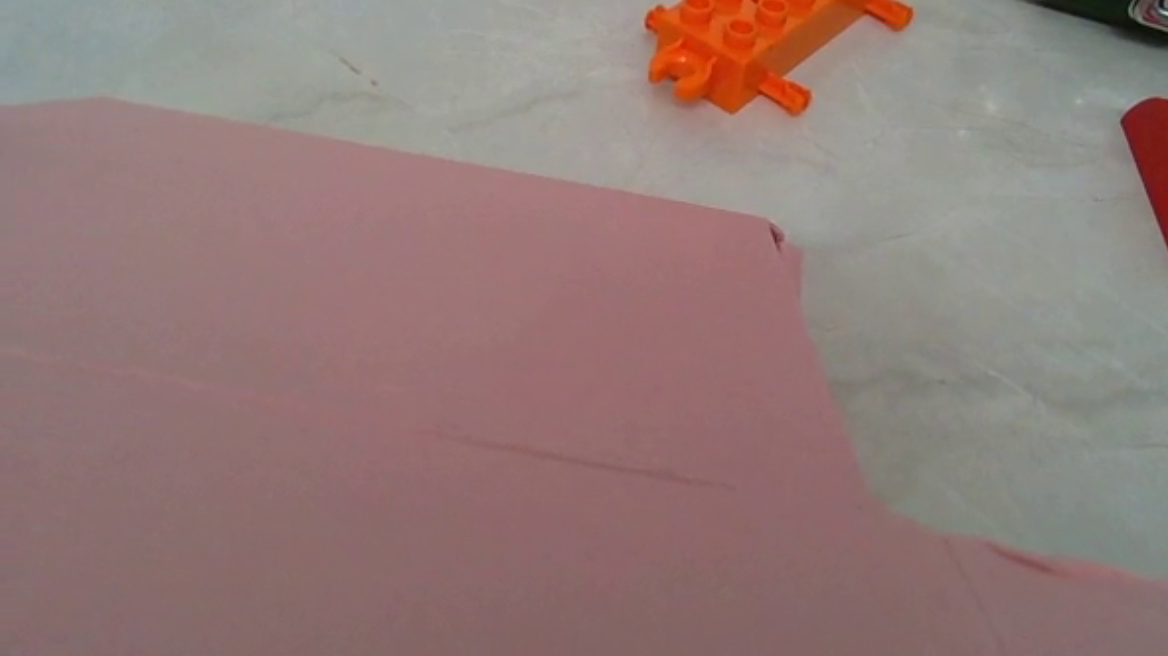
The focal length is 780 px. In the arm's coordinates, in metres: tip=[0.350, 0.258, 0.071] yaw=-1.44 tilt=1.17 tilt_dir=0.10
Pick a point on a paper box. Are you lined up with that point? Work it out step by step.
Paper box: at (398, 471)
Where the gripper would land if lowered straight down: (617, 634)
Gap right in the picture ≈ -0.041 m
Gap up in the picture ≈ 0.029 m
Picture right, in the arm's axes = (cos(yaw), sin(yaw)) = (cos(-1.44), sin(-1.44)) = (0.130, -0.991)
Picture up, in the arm's axes = (-sin(yaw), cos(yaw)) = (0.991, 0.130)
Move = gap right * picture right + gap up * picture up = -0.041 * (0.130, -0.991) + 0.029 * (0.991, 0.130) = (0.023, 0.044) m
Goal = tip + move = (0.350, 0.258) + (0.023, 0.044) = (0.373, 0.302) m
Length of the move = sqrt(0.023^2 + 0.044^2) = 0.050 m
Lined up (within 0.02 m)? 0.050 >= 0.02, so no
